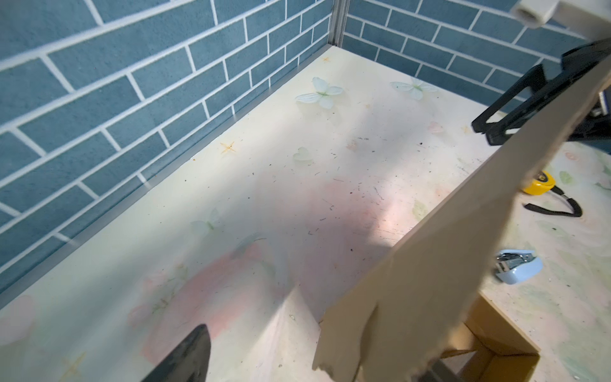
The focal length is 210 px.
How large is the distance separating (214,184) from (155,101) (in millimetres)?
138

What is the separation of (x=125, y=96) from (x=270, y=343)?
344mm

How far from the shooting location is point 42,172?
24.7 cm

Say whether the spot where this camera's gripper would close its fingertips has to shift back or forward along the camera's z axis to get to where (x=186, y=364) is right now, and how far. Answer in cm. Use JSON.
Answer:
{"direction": "back", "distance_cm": 2.2}

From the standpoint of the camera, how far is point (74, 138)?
257 mm

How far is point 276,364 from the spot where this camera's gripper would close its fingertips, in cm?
18.1

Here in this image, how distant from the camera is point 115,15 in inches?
9.26

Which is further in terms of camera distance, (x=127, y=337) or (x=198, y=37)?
(x=198, y=37)

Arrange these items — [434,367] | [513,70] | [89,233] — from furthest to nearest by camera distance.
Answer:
[513,70]
[89,233]
[434,367]

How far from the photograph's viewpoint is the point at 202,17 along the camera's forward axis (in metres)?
0.31

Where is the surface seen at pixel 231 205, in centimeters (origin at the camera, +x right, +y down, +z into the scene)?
(-10.2, -0.4, 33.3)

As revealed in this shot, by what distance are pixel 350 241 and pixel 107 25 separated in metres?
0.38

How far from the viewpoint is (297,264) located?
0.961 ft

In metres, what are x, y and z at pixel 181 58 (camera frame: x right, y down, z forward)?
(-0.170, -0.208, 0.316)

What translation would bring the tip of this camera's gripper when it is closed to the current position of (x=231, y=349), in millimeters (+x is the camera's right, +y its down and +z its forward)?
(-73, 97, 148)

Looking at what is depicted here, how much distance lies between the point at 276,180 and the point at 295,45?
1.211 ft

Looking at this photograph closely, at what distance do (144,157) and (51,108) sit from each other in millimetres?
119

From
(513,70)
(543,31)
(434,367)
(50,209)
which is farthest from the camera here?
(513,70)

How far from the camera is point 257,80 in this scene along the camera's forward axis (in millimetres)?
472

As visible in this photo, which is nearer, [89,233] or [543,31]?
[89,233]

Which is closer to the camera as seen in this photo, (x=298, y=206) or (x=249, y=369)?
(x=249, y=369)

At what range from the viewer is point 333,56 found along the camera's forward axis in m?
0.58

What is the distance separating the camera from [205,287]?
273 millimetres

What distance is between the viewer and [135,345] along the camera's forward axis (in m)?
0.24

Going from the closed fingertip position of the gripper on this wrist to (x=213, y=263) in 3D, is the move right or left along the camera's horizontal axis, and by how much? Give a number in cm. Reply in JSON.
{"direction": "left", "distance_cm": 11.2}

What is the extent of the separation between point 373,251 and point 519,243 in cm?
23.2

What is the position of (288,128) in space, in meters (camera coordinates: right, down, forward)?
(-0.017, -0.148, 0.426)
